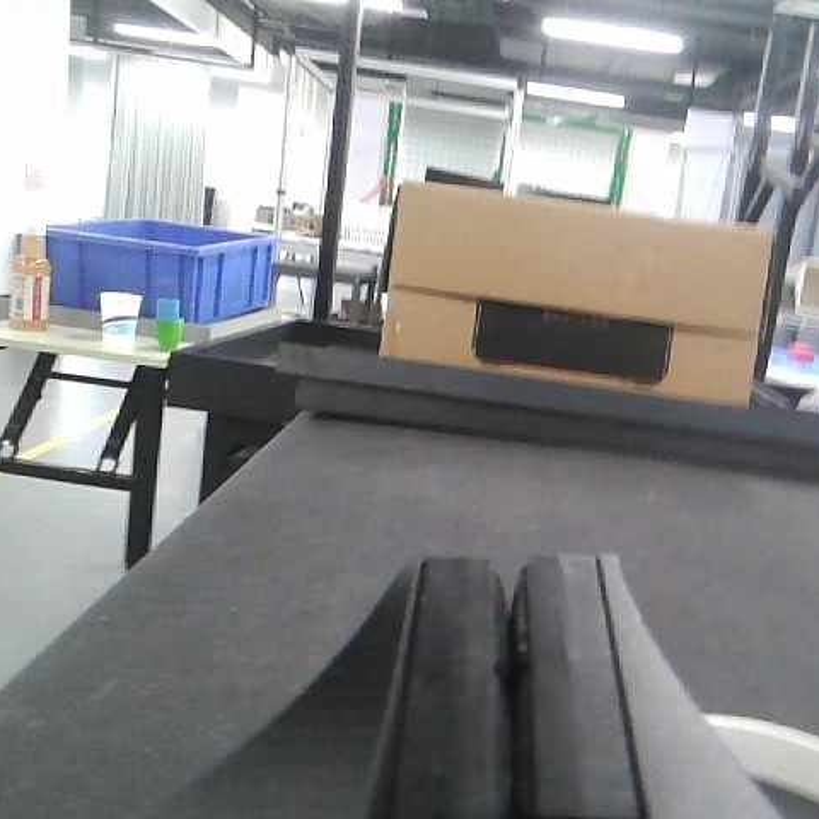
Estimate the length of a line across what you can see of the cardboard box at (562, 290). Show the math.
Real span: about 44.2 cm
Endpoints: (391, 268), (759, 317)
Apparent span = sqrt((759 - 391)^2 + (317 - 268)^2) = 371 px
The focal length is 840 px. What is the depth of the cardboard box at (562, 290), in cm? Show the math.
Distance = focal length * real span / apparent span = 840 * 44.2 / 371 = 100.1 cm
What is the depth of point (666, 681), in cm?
8.7
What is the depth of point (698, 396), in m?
1.00
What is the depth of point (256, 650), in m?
0.46
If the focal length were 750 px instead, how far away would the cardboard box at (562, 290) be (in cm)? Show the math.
Distance = focal length * real span / apparent span = 750 * 44.2 / 371 = 89.4 cm
